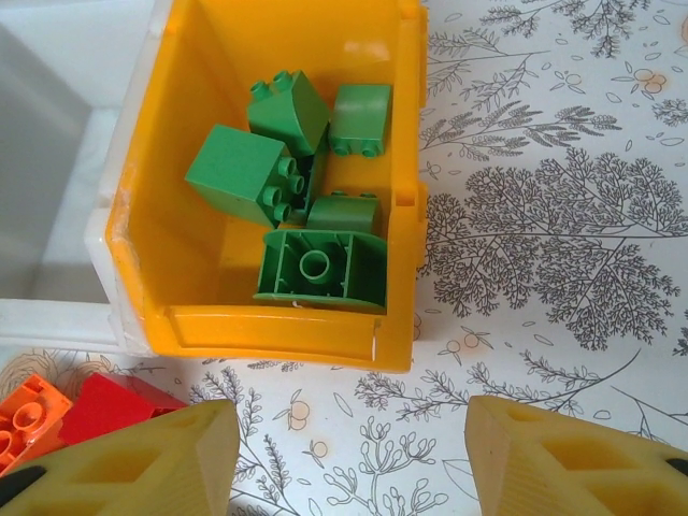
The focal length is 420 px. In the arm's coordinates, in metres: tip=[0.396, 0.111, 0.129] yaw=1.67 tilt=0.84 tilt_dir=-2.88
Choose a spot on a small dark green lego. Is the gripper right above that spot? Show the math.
Small dark green lego: pixel (287, 112)
Going straight down, the gripper lands at: (392, 423)
Error right in the image ≈ -0.038 m
Error up in the image ≈ 0.139 m
Image right, in the arm's axes = (cos(yaw), sin(yaw)) = (cos(1.67), sin(1.67)) = (-0.099, 0.995)
Image up, in the arm's axes = (-sin(yaw), cos(yaw)) = (-0.995, -0.099)
Move = error right × image right + error up × image up = -0.038 × (-0.099, 0.995) + 0.139 × (-0.995, -0.099) = (-0.135, -0.052) m
Target = tip + move = (0.396, 0.111) + (-0.135, -0.052) = (0.261, 0.059) m
Distance to move = √((-0.135)² + (-0.052)²) = 0.145 m
Lined up (within 0.02 m)? 0.145 ≥ 0.02, so no
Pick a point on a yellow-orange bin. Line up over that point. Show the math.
Yellow-orange bin: pixel (187, 258)
Going straight down, the gripper lands at: (392, 423)
Error right in the image ≈ -0.093 m
Error up in the image ≈ 0.076 m
Image right, in the arm's axes = (cos(yaw), sin(yaw)) = (cos(1.67), sin(1.67)) = (-0.099, 0.995)
Image up, in the arm's axes = (-sin(yaw), cos(yaw)) = (-0.995, -0.099)
Move = error right × image right + error up × image up = -0.093 × (-0.099, 0.995) + 0.076 × (-0.995, -0.099) = (-0.066, -0.100) m
Target = tip + move = (0.396, 0.111) + (-0.066, -0.100) = (0.330, 0.011) m
Distance to move = √((-0.066)² + (-0.100)²) = 0.120 m
Lined up already (within 0.02 m)? 0.120 ≥ 0.02, so no
